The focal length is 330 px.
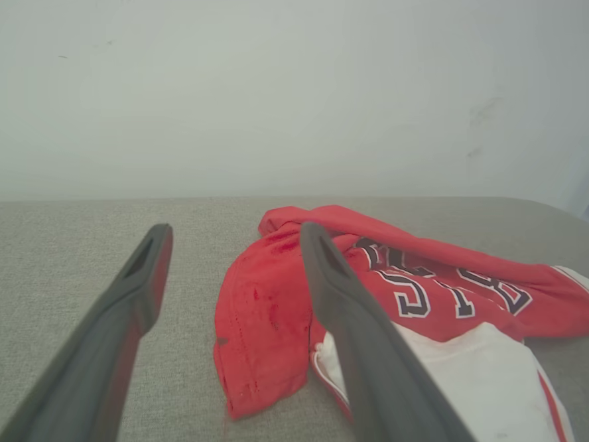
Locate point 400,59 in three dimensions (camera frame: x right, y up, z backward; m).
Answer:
(0.196, 0.302, -0.626)

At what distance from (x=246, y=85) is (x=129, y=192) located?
0.291 meters

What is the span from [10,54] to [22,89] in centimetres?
5.1

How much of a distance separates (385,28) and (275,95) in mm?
226

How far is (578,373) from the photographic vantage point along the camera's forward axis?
0.891 ft

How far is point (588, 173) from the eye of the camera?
99.3cm

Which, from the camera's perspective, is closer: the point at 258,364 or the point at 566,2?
the point at 258,364

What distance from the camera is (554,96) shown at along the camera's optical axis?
2.617 ft

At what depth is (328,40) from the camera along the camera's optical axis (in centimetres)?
56.4

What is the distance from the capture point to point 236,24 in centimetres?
50.1

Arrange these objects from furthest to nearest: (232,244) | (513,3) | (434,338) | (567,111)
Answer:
(567,111), (513,3), (232,244), (434,338)

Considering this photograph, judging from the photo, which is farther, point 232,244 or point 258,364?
point 232,244

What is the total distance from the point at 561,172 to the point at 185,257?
41.58 inches

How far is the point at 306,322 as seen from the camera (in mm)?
239

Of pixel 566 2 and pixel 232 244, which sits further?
pixel 566 2

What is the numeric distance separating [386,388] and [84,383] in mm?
55

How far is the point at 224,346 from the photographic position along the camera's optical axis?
0.211 meters

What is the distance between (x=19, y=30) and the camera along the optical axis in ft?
1.330

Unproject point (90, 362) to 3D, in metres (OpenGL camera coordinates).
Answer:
(-0.039, -0.027, -0.058)

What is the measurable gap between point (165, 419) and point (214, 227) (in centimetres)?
21.3

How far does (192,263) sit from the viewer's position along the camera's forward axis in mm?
299

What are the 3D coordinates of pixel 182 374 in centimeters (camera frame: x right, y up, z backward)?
(-7.3, -10.0, -20.6)

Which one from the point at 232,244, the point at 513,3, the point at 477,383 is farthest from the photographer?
the point at 513,3
